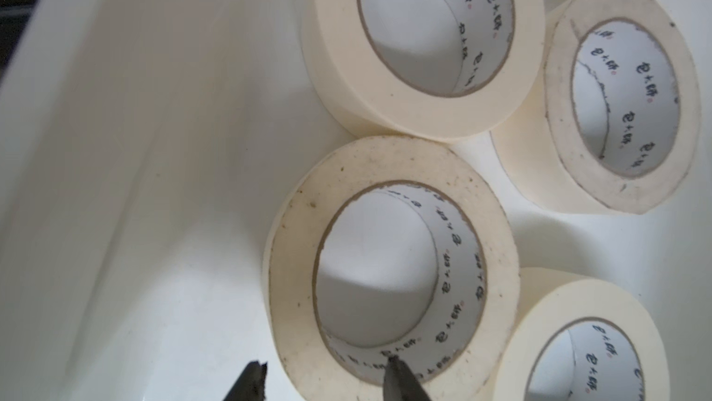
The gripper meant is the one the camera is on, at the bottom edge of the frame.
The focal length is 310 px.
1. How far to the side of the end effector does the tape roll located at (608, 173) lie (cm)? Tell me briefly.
Probably 14.5 centimetres to the right.
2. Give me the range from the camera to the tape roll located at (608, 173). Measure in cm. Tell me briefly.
About 16.2 centimetres from the camera.
